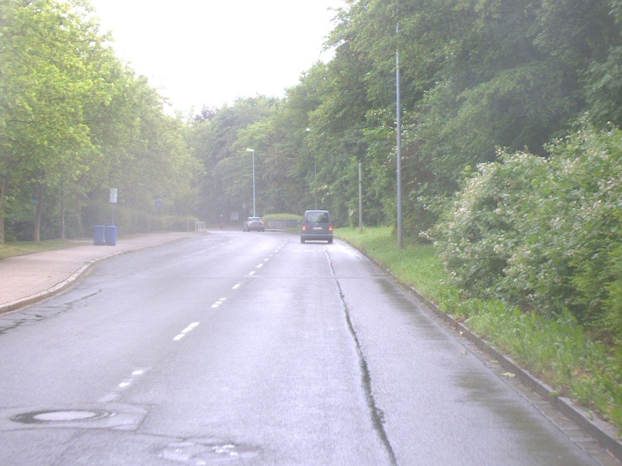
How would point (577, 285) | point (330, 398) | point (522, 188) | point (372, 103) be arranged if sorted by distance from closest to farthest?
point (330, 398) → point (577, 285) → point (522, 188) → point (372, 103)

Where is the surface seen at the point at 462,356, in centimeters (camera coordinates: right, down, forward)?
(165, 133, 1549)

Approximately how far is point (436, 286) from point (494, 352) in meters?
9.24

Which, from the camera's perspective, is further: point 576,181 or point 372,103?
point 372,103

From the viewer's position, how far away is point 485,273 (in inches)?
894

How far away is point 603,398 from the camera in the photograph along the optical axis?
10462 millimetres

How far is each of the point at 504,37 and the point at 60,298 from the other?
66.0 feet

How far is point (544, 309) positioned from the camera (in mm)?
18444

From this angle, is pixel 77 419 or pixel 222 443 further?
pixel 77 419

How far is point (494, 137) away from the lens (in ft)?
115

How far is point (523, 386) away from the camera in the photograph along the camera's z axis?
41.8 ft

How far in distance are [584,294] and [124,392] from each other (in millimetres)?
5466

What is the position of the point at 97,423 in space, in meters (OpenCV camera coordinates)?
(-1.52, 1.35, 10.21)

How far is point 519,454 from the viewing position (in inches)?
358

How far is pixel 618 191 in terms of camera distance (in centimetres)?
1421

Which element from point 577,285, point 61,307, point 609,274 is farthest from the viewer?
point 61,307

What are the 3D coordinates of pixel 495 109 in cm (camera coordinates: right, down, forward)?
(464, -308, 3589)

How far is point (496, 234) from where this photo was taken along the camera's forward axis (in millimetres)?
21412

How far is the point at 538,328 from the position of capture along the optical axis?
15.0m

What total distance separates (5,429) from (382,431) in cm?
266

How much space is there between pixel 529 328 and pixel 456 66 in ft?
91.9

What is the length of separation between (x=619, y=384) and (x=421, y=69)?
32.6 metres

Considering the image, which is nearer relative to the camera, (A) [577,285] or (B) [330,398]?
(B) [330,398]
